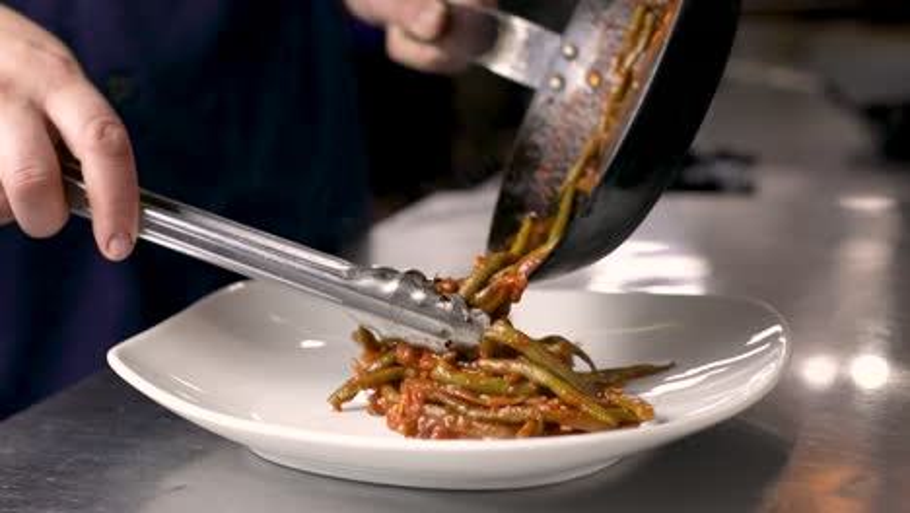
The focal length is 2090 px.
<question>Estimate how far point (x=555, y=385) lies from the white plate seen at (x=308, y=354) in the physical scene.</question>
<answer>7.6 inches</answer>
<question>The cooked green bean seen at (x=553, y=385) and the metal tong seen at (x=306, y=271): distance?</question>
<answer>4.8 inches</answer>
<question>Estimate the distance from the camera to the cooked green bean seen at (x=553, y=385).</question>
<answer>35.9 inches</answer>
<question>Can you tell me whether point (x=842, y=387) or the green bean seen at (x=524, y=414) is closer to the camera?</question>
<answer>the green bean seen at (x=524, y=414)</answer>
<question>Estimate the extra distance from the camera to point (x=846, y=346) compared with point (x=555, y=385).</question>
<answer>8.2 inches</answer>
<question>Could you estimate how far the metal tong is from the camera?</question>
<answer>36.8 inches</answer>
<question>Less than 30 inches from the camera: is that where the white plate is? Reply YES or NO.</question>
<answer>NO</answer>
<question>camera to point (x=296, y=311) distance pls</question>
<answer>43.2 inches</answer>
